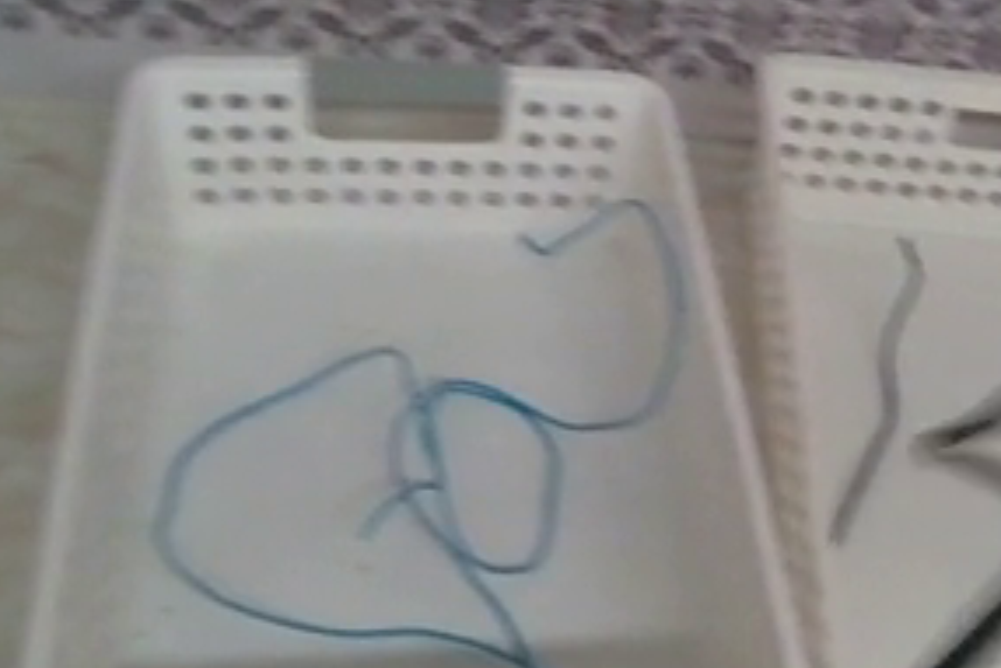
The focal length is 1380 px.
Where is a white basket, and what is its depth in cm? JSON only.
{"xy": [299, 215], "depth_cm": 58.1}
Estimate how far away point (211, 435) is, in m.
0.51
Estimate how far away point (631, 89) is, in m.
0.57
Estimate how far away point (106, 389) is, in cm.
44.0
